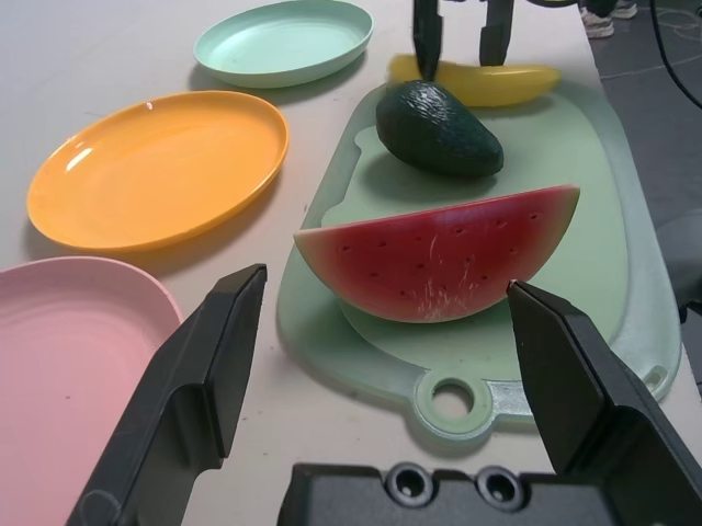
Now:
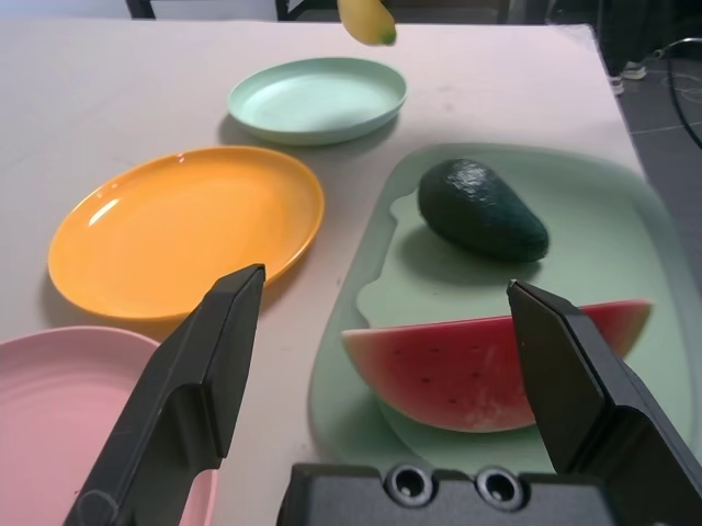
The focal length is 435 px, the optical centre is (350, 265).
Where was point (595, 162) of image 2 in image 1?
[555, 85]
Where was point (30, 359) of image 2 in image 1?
[16, 290]
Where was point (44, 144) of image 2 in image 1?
[14, 103]
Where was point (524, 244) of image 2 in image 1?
[478, 159]
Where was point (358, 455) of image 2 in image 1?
[321, 349]
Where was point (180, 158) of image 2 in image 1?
[149, 105]
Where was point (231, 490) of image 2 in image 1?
hidden
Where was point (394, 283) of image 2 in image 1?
[357, 205]
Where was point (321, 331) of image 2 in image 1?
[289, 251]
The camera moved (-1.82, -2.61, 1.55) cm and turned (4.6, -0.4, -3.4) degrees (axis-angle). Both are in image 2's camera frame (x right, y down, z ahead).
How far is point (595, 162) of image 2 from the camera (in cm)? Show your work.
Match in image 1: (555, 85)
Lens distortion: small
Without the rotation = (555, 85) rotated by (-4.6, 0.4, 3.4) degrees = (562, 136)
Parallax in x = 562 − 595 = -33 px
Pixels from centre = 562 − 350 = 212 px
Depth = (focal length × move right − pixels from centre × move ahead) / parallax = (435 × (-1.82) − 212 × 1.55) / (-33) = (-791.7 − 328.6) / (-33) = -1120.3 / (-33) = 33.9 cm
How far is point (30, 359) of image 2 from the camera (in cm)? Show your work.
Match in image 1: (16, 290)
Lens distortion: small
Without the rotation = (16, 290) rotated by (-4.6, 0.4, 3.4) degrees = (17, 305)
Parallax in y = 305 − 359 = -54 px
Pixels from centre = 305 − 265 = 40 px
Depth = (focal length × move down − pixels from centre × move ahead) / parallax = (435 × (-2.61) − 40 × 1.55) / (-54) = (-1135.35 − 62) / (-54) = -1197.35 / (-54) = 22.2 cm
